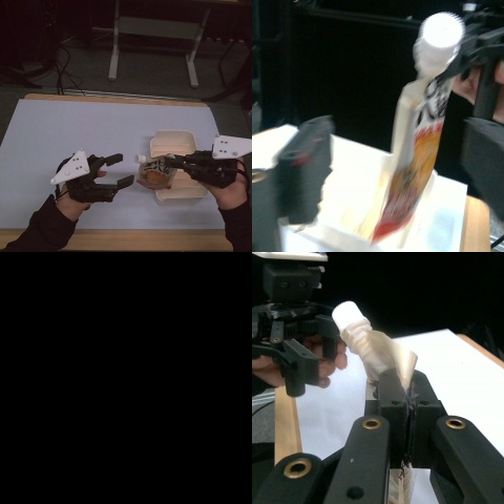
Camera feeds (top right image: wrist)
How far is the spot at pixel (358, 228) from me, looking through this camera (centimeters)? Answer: 28.0 cm
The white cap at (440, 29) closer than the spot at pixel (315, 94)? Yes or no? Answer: yes
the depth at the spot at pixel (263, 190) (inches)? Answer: 2.5 in
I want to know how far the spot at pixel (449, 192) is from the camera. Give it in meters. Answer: 0.459 m
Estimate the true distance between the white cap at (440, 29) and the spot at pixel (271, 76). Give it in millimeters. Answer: 1466 mm
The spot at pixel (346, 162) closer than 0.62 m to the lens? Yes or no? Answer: yes
